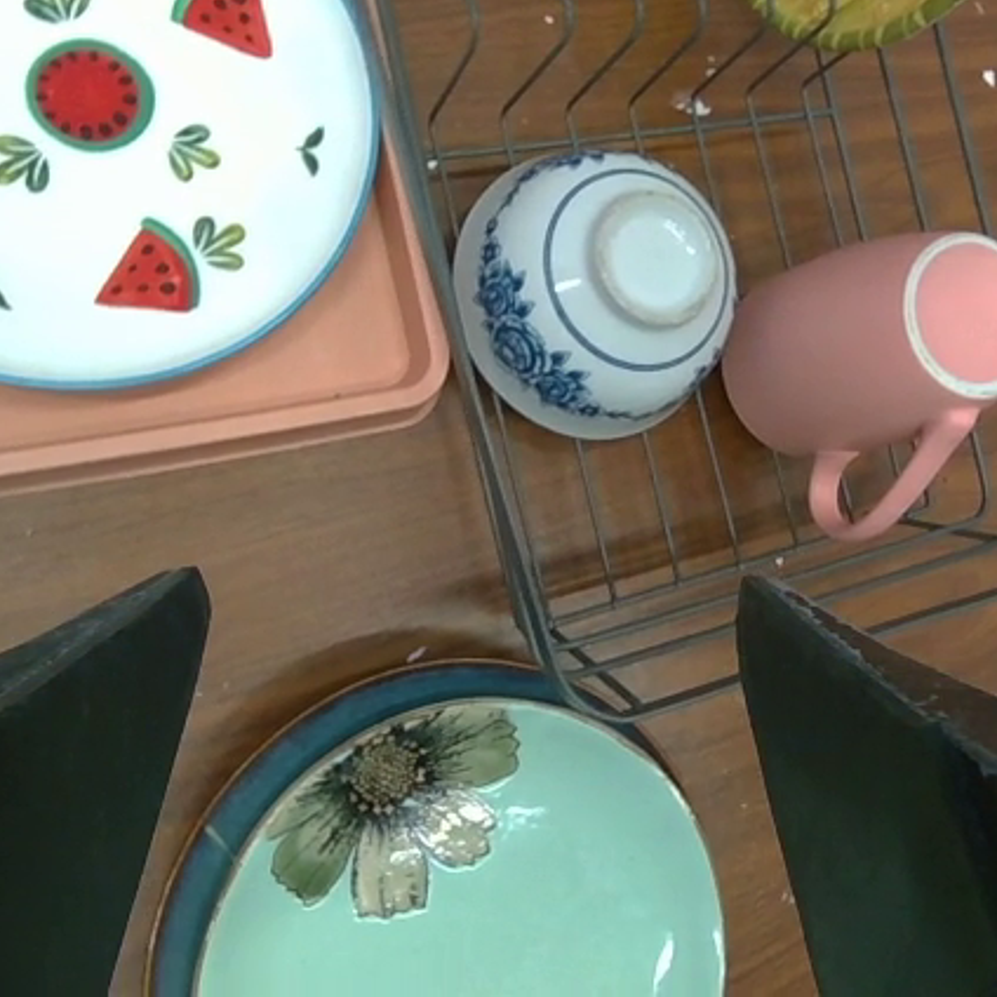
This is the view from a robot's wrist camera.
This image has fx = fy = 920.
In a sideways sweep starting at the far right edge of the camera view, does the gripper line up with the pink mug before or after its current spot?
before
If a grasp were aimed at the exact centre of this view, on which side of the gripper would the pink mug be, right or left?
right
